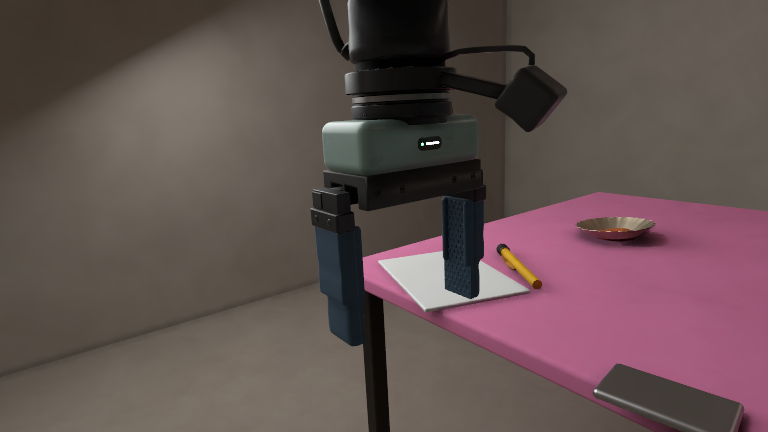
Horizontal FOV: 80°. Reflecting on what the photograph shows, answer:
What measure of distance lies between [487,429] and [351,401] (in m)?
0.52

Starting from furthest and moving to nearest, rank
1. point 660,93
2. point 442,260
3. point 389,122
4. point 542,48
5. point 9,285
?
point 542,48, point 660,93, point 9,285, point 442,260, point 389,122

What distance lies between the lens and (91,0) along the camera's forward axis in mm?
2067

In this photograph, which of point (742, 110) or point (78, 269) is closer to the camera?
point (78, 269)

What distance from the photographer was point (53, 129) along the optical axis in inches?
80.90

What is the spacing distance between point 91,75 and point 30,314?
3.745 ft

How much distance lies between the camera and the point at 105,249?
7.386ft

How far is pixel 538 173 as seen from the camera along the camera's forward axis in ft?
12.35

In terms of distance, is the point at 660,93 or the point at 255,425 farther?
the point at 660,93

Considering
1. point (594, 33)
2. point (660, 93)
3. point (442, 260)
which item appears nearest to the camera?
point (442, 260)

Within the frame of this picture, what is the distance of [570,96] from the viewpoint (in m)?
3.42

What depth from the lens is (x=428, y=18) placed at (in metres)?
0.25

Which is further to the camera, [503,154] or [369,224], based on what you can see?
[503,154]

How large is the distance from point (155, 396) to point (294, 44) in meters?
1.97

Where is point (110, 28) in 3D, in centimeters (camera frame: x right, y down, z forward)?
(-127.7, -87.5, 212.6)

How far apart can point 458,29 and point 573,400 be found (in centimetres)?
273.0

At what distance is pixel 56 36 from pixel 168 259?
114.8 cm

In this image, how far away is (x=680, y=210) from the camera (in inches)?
57.06

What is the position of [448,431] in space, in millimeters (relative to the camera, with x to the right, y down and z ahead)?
(224, 749, 1582)

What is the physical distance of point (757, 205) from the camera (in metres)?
2.64

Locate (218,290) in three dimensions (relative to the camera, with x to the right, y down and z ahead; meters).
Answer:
(-0.955, 0.430, 2.628)

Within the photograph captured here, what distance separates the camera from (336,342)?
223.3 cm

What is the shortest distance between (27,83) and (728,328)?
8.370 ft
